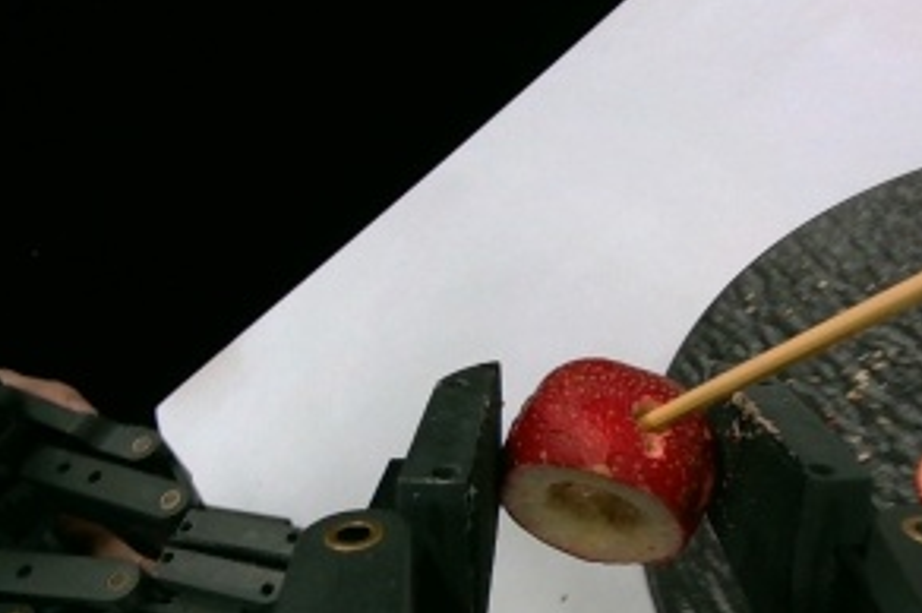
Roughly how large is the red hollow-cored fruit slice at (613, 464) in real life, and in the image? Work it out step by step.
Physical size ≈ 2.6 cm
Endpoints: (514, 431), (708, 496)
Size in pixels = √((708 − 514)² + (496 − 431)²) = 205 px
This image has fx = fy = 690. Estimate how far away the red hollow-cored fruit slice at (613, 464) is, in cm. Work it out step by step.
Depth = focal length × physical size / size in pixels = 690 × 2.6 / 205 = 8.8 cm
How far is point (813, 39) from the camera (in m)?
0.352
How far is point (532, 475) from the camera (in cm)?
8.6
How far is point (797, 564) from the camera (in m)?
0.070
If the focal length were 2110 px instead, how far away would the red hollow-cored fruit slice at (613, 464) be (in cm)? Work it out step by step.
Depth = focal length × physical size / size in pixels = 2110 × 2.6 / 205 = 26.8 cm
